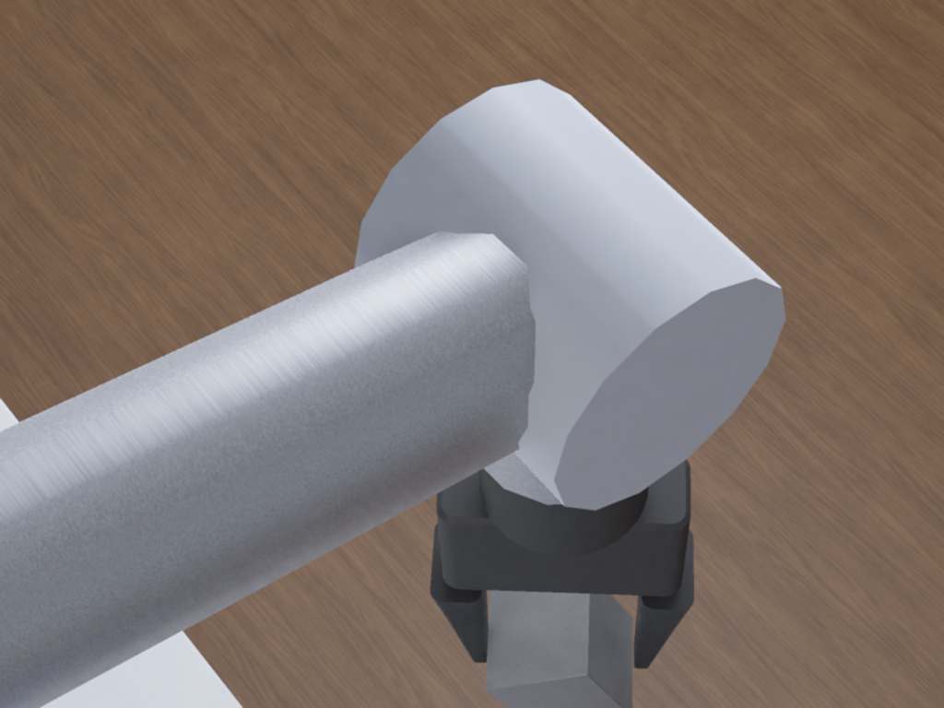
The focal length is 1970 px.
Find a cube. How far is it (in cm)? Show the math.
Pixel: (559, 650)
Opposite edges: (488, 648), (632, 653)
Span in pixels = √((632 − 488)² + (653 − 648)²) = 144 px
Physical span ≈ 6.2 cm
Distance = focal length × physical span ÷ span in pixels = 1970 × 6.2 ÷ 144 = 84.8 cm
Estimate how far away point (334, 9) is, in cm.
245.6
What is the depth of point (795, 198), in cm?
227.3
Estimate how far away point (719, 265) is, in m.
0.55
